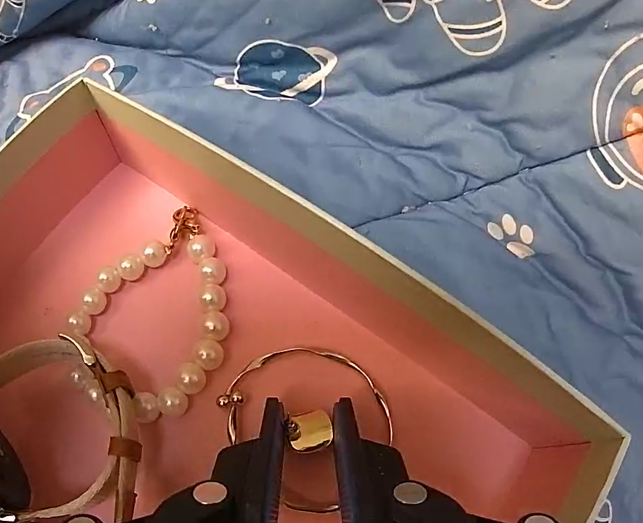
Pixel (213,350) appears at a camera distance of thirteen centimetres.
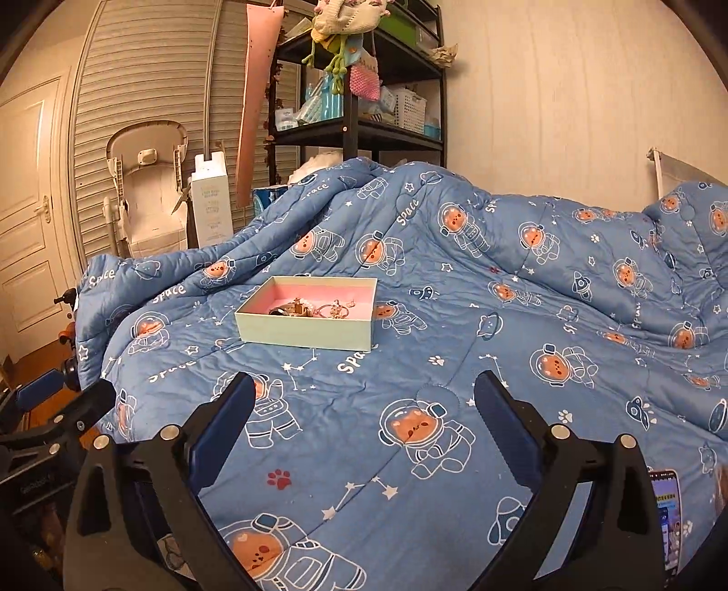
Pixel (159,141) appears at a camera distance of one hundred two centimetres.
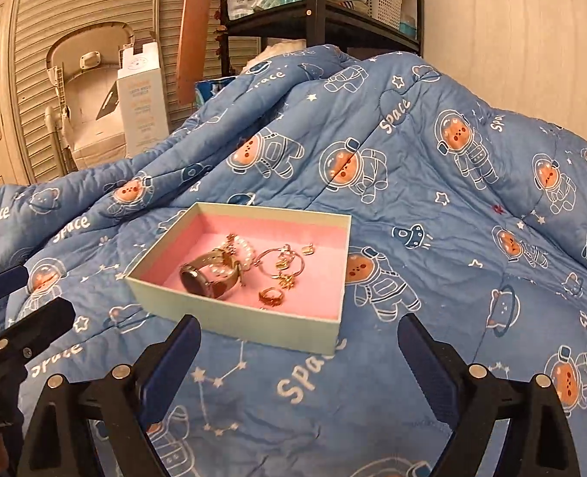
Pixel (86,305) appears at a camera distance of twenty-three centimetres.
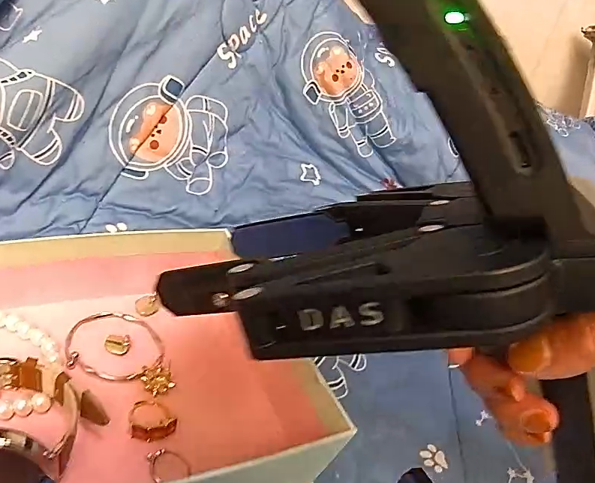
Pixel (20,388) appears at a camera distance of eighteen centimetres.
